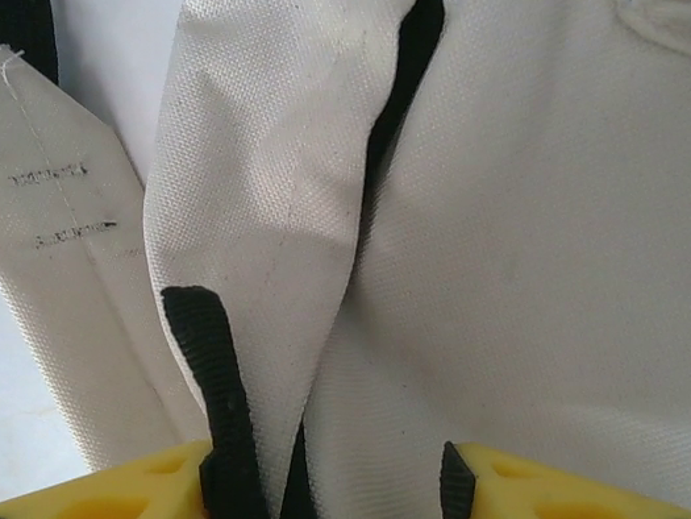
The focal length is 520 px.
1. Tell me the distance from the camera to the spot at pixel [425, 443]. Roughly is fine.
~124 mm
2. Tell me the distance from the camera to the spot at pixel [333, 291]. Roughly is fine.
~117 mm
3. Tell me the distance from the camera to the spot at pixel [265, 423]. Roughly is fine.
~105 mm
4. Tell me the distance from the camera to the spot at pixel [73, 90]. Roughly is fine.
~156 mm
